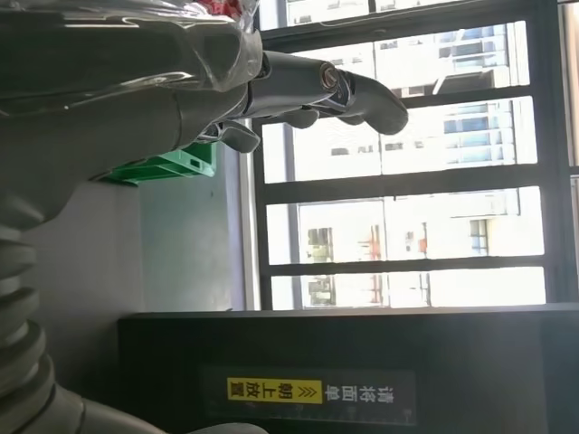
The surface at (293,365) is how far from the surface at (499,339), in inches? Leave out the unit.
Answer:
7
Could you estimate how far the surface at (293,365) is from the camera, in inches? Leave out the unit.
Answer:
15
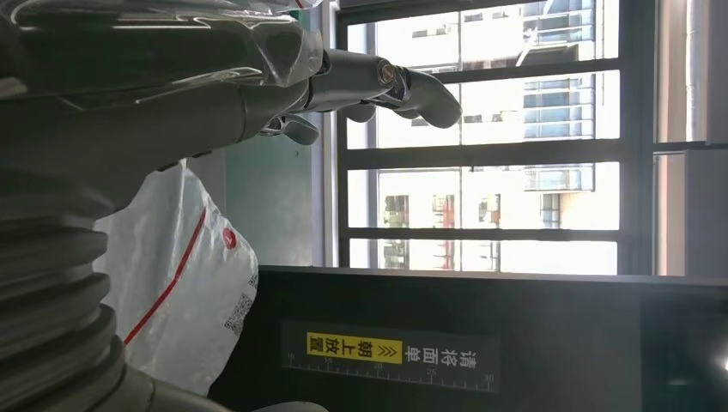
The surface at (422,359) is how far from the surface at (593,287), in inches? Leave out the unit.
Answer:
6
Could you estimate how far the surface at (496,288) is from the camera, in inches? Leave out the unit.
Answer:
12
